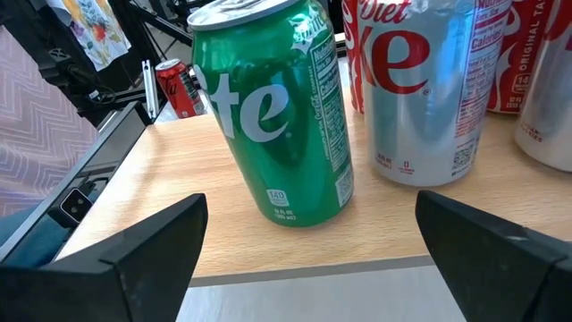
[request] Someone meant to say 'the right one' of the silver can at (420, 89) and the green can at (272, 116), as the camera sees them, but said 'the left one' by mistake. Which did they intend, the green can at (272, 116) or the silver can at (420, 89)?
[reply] The silver can.
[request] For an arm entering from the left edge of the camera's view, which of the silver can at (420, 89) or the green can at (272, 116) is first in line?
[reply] The green can.
